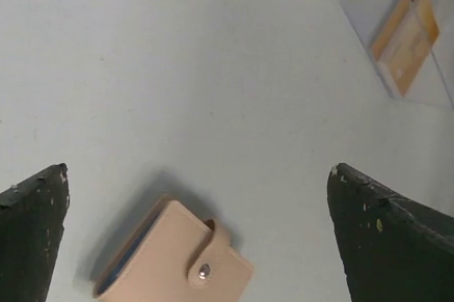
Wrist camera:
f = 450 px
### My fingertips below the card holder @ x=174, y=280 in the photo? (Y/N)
N

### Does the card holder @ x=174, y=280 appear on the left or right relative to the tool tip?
Left

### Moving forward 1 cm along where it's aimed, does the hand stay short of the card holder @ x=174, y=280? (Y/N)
Y

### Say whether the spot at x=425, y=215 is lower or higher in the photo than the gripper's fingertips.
Lower

